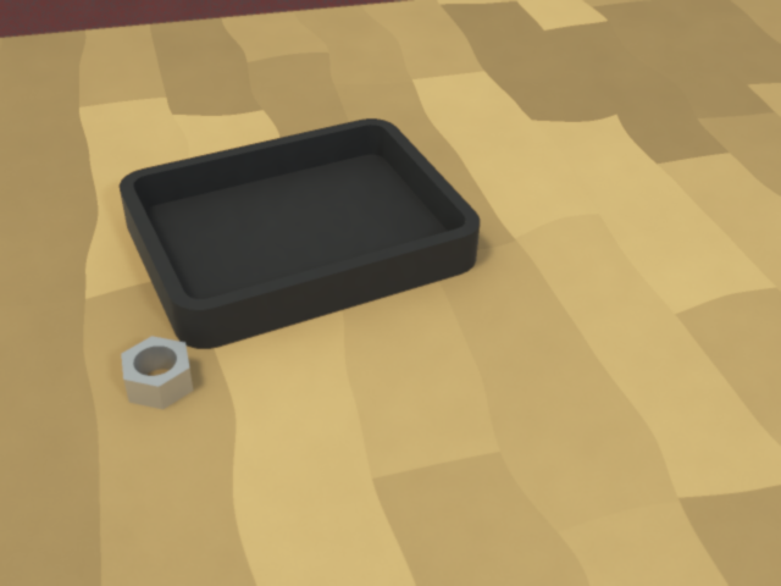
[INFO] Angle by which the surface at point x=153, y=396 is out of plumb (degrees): 0 deg
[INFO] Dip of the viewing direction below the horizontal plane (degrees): 41 deg
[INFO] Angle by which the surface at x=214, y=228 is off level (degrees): 0 deg
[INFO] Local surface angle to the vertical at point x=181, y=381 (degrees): 1 deg
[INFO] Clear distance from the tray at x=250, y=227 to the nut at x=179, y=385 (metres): 0.008 m
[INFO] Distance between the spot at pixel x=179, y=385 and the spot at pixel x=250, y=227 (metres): 0.084 m
